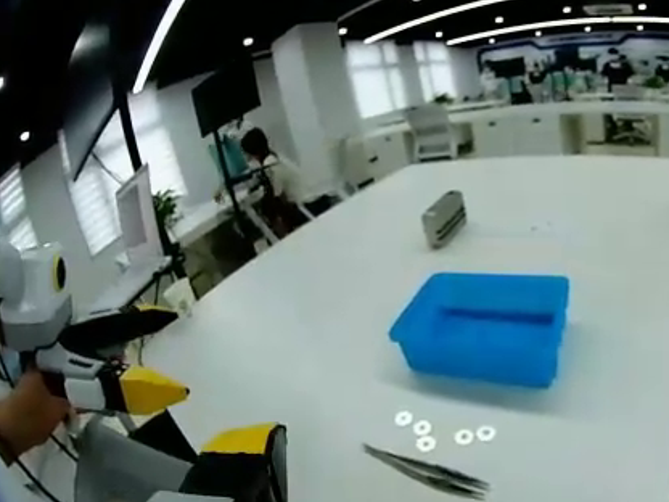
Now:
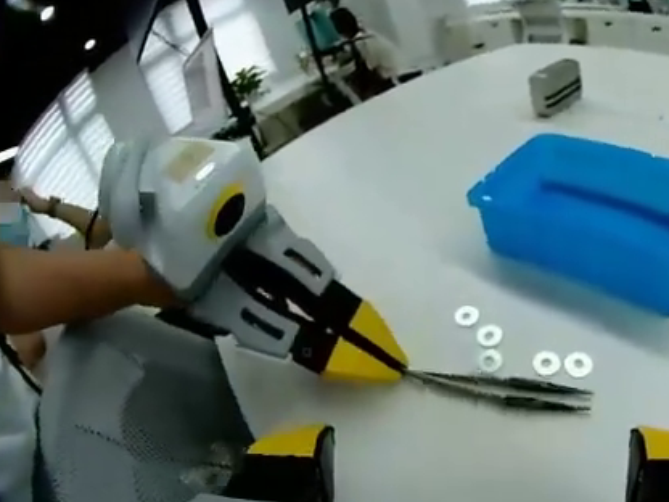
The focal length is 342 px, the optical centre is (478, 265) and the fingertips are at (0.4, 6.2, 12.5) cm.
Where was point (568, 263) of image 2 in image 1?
[467, 368]
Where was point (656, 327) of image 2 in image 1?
[537, 397]
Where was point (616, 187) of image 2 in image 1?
[496, 304]
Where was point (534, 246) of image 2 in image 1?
[442, 363]
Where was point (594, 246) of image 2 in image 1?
[481, 354]
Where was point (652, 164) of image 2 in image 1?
[519, 281]
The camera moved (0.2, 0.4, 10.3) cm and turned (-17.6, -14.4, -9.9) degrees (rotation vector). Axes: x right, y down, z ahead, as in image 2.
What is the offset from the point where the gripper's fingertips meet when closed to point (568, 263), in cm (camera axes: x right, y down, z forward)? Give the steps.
Match in image 1: (467, 368)
Lens distortion: too large to triangulate
Depth ≈ 22.5 cm
Right of the camera ≈ 6.1 cm
Down from the camera ≈ -0.2 cm
Offset = (right, down, depth) − fingertips = (6.1, -0.2, 22.5) − (0.4, 6.2, 12.5) = (5.7, -6.4, 10.0) cm
Between the fingers? no
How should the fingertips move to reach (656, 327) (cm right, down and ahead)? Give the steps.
Match in image 1: (537, 397)
Lens distortion: too large to triangulate
Depth ≈ 19.6 cm
Right of the camera ≈ 11.5 cm
Down from the camera ≈ 4.0 cm
Offset = (right, down, depth) − fingertips = (11.5, 4.0, 19.6) − (0.4, 6.2, 12.5) = (11.1, -2.2, 7.1) cm
Between the fingers? no
